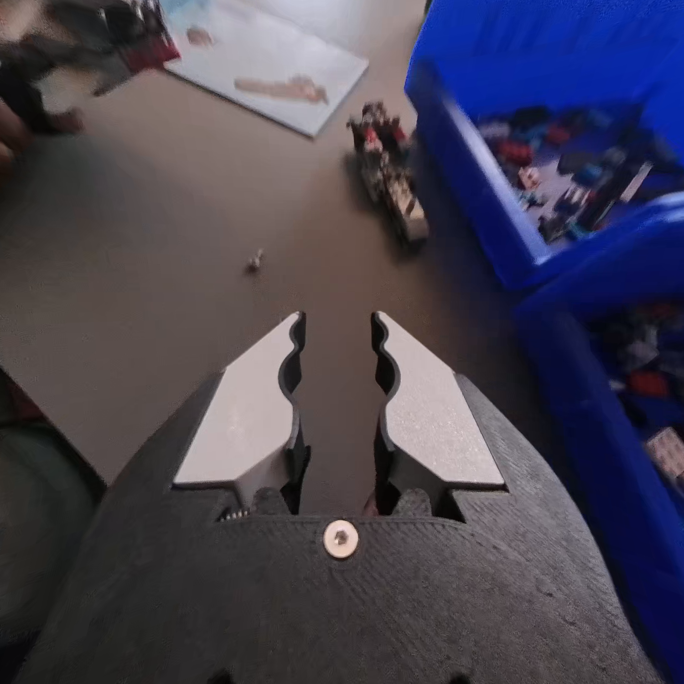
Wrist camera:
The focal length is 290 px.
For point (395, 396) and the brown table seen at (148, 222), whose distance to the camera is larger?
1) the brown table seen at (148, 222)
2) point (395, 396)
Answer: 1) the brown table seen at (148, 222)
Please compute the straight-line distance between the brown table seen at (148, 222) and the open instruction booklet seen at (281, 70).
1) 29 cm
2) 20 cm
Answer: 2) 20 cm
At what distance from the camera does point (374, 640) appear?
1) 9 cm
2) 4 cm
Answer: 2) 4 cm
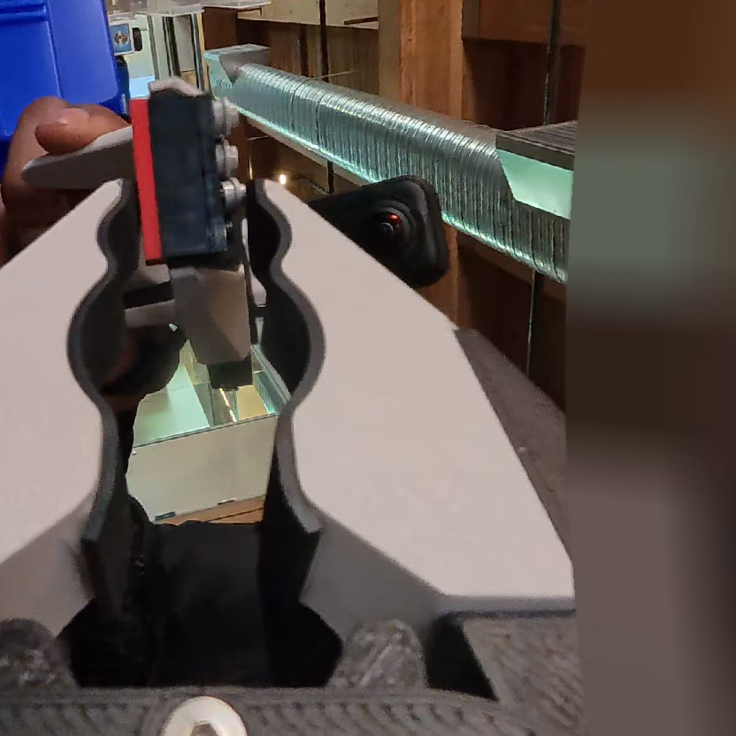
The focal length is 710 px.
For point (3, 125) and the small assembly seen at (179, 177), whose distance to the camera is larger?
1) the small assembly seen at (179, 177)
2) point (3, 125)
Answer: 2) point (3, 125)
Please compute the straight-line distance between point (3, 125) and the small assembly seen at (179, 177).
1) 9 cm
2) 17 cm
Answer: 2) 17 cm
At what distance from the camera does point (79, 95) appear?
1) 26 cm
2) 76 cm
3) 15 cm
4) 45 cm
Answer: 1) 26 cm
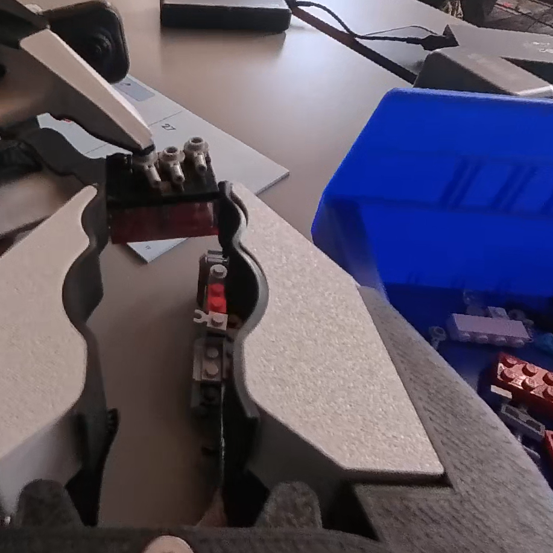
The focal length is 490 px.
For the black box seen at (223, 9) and point (94, 552), whose distance to the camera is larger?
1) point (94, 552)
2) the black box seen at (223, 9)
Answer: 2) the black box seen at (223, 9)
Please compute the straight-line distance between the blue bin seen at (530, 175) and point (94, 552).
1) 3 cm
2) 11 cm
3) 24 cm
4) 5 cm
Answer: 3) 24 cm
At what distance from the camera does the instruction sheet seen at (236, 163) appear?
1) 19 cm
2) 32 cm
3) 96 cm
4) 56 cm
Answer: 2) 32 cm
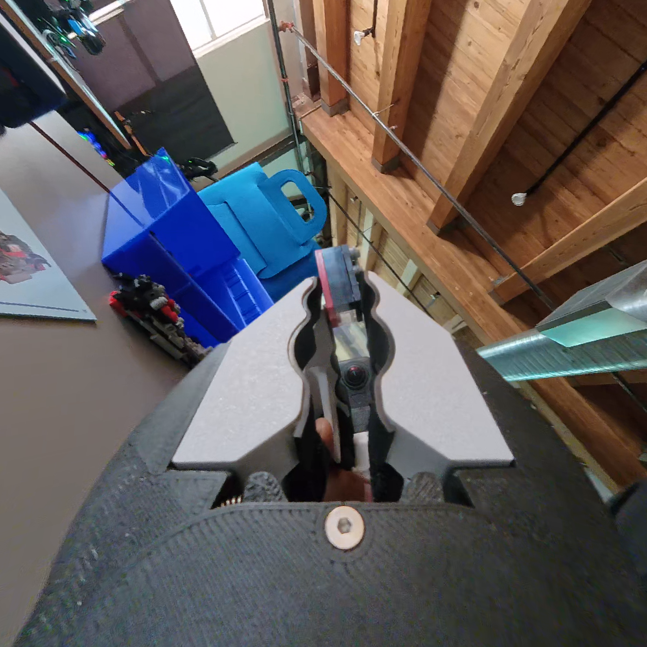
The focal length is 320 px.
For the brown table seen at (47, 426) and the partly built lego model seen at (150, 312), whose distance to the camera is larger?
1) the partly built lego model
2) the brown table
Answer: 1) the partly built lego model
Please compute the straight-line distance between the brown table seen at (47, 426) and the open instruction booklet seen at (2, 263).
1) 10 cm
2) 2 cm
3) 3 cm
4) 5 cm
Answer: 1) 10 cm
At what distance from the camera does the open instruction booklet seen at (2, 263) appear?
1) 33 cm
2) 59 cm
3) 18 cm
Answer: 3) 18 cm
